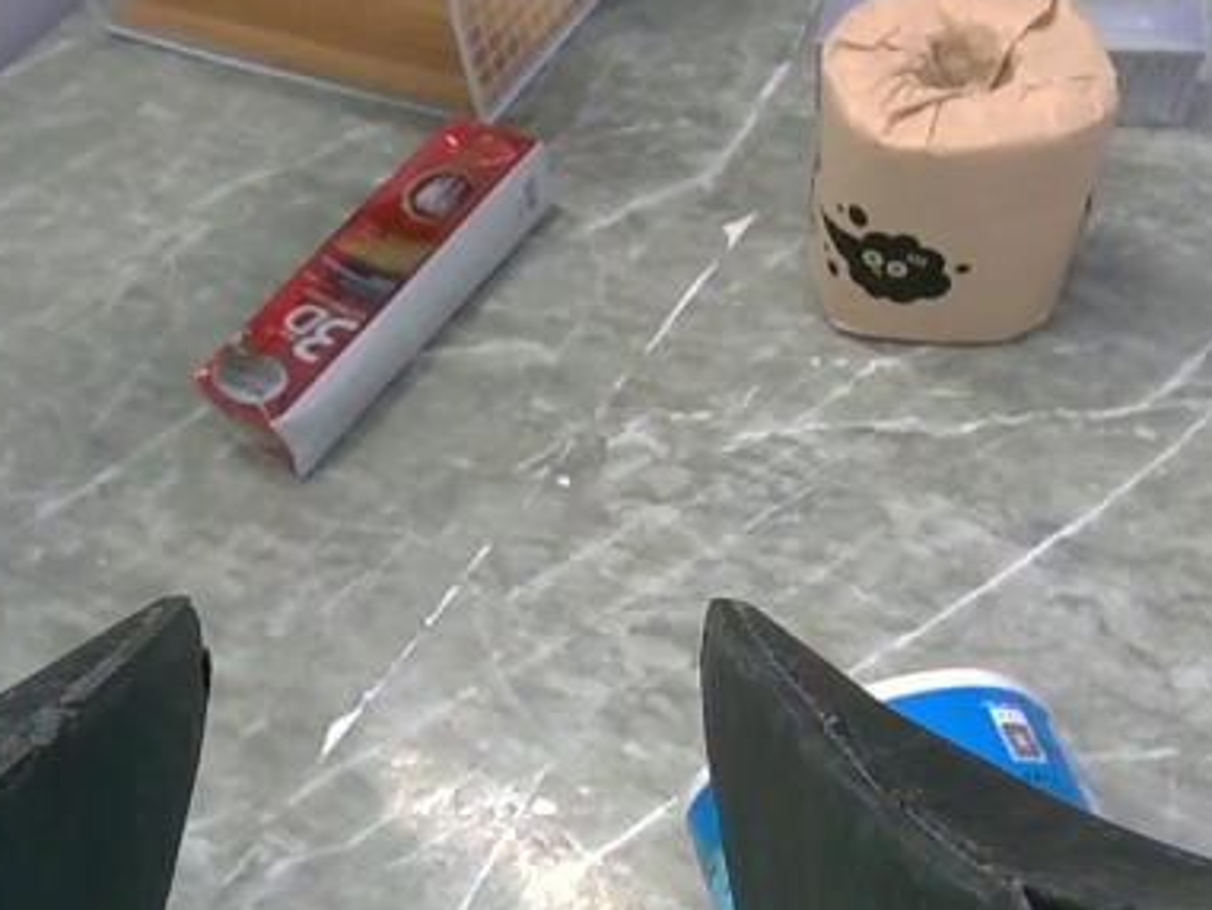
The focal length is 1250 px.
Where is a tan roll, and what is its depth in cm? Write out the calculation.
Pixel: (965, 93)
Opposite edges: (819, 163), (1102, 163)
Size in the image = 1102 - 819 = 283 px
Real size ≈ 10.2 cm
Depth = focal length × real size / size in the image = 1250 × 10.2 / 283 = 45.1 cm
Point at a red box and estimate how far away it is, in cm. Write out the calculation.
Pixel: (345, 326)
Opposite edges: (334, 235), (436, 330)
Size in the image = √((436 - 334)² + (330 - 235)²) = 139 px
Real size ≈ 6.6 cm
Depth = focal length × real size / size in the image = 1250 × 6.6 / 139 = 59.4 cm
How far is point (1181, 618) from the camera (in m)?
0.44
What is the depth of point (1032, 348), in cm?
52.4
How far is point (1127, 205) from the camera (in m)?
0.56
